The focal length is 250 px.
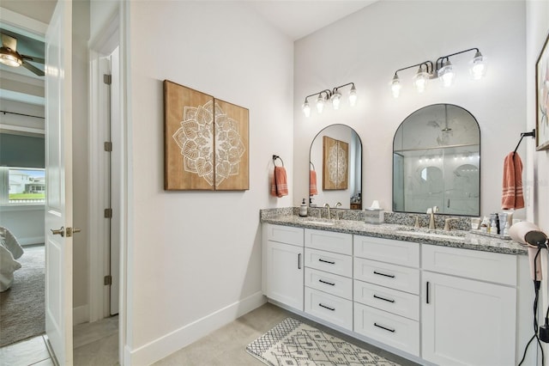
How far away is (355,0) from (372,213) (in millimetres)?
2096

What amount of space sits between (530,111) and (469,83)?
50 cm

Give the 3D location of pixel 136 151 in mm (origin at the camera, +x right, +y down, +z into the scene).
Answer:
(-929, -211, 1663)

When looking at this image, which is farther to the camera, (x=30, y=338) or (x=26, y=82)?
(x=26, y=82)

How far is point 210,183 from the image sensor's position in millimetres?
2094

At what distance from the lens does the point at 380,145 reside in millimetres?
2410

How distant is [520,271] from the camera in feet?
4.34

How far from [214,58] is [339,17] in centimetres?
150

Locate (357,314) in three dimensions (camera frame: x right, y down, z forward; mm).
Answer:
(638, 1015, 1900)

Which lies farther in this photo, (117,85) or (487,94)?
(117,85)

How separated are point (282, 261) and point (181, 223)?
1047 mm

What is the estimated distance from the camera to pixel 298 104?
3.03m

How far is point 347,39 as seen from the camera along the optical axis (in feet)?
8.68

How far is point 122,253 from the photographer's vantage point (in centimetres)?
168

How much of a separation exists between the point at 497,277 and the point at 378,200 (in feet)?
3.65

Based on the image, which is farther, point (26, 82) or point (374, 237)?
point (26, 82)

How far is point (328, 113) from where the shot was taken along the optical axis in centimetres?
277

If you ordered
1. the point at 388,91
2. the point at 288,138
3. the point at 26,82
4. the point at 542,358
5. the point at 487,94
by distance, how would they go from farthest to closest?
the point at 26,82
the point at 288,138
the point at 388,91
the point at 487,94
the point at 542,358

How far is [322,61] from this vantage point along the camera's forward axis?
2.84m

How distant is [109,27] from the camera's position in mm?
1966

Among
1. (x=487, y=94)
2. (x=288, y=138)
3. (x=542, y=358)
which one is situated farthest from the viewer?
(x=288, y=138)

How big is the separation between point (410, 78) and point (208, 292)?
103 inches

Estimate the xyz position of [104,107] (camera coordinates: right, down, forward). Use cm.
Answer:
(-162, -72, 235)
